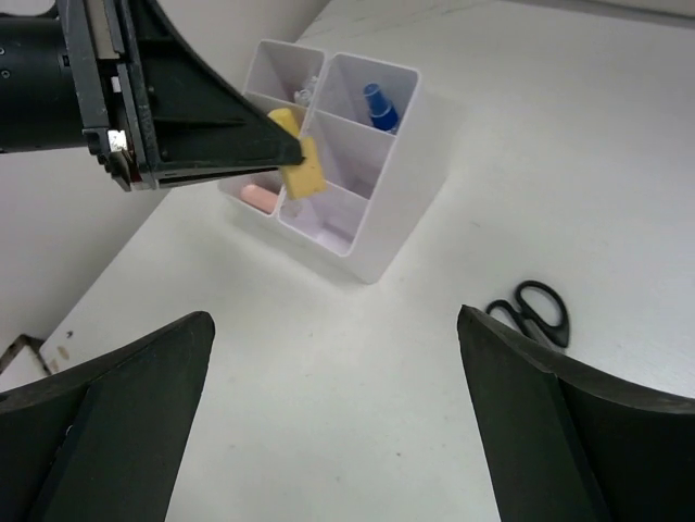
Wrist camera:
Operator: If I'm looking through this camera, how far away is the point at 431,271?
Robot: 403 mm, roughly.
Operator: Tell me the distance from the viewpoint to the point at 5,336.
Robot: Looks like 570 mm.
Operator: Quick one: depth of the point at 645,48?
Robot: The camera is 415 mm from the point at 645,48.
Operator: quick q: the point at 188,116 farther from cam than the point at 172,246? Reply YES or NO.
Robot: NO
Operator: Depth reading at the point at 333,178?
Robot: 448 mm from the camera.
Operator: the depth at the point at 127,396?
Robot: 93 mm.
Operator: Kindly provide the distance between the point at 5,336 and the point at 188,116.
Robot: About 554 mm apart.
